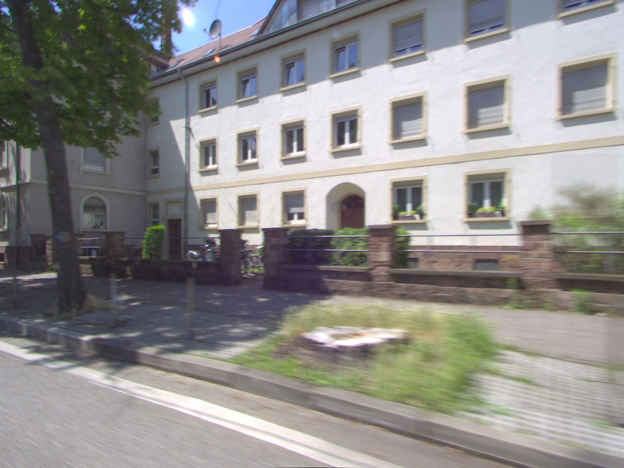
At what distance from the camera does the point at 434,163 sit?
1393cm

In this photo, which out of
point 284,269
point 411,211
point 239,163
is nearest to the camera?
point 284,269

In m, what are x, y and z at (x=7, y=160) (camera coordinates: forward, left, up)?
(19.59, 15.51, 3.60)

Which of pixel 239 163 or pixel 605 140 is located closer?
pixel 605 140

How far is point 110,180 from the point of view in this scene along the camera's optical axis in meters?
21.1

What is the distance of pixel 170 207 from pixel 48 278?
30.6ft

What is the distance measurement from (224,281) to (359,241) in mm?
4261

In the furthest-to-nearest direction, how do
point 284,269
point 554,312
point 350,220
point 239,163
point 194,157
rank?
point 194,157
point 239,163
point 350,220
point 284,269
point 554,312

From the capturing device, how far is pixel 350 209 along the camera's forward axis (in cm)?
1654

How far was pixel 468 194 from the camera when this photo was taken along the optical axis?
1340cm

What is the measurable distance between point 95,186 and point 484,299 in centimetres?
2001

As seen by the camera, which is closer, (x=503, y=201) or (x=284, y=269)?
(x=284, y=269)

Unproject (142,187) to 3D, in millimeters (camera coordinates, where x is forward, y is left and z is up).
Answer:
(22770, 10017, 2685)

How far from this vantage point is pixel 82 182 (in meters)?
19.8

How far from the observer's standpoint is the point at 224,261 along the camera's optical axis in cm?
1125

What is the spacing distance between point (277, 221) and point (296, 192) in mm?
1607

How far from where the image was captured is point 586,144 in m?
11.5

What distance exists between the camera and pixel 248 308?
763 cm

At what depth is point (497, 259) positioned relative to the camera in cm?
1277

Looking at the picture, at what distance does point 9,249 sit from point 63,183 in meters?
15.4

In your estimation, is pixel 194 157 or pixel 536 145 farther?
pixel 194 157

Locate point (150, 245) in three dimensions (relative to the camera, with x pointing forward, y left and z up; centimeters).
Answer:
(1348, 568, -39)

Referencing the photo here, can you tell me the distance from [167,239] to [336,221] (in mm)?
7099
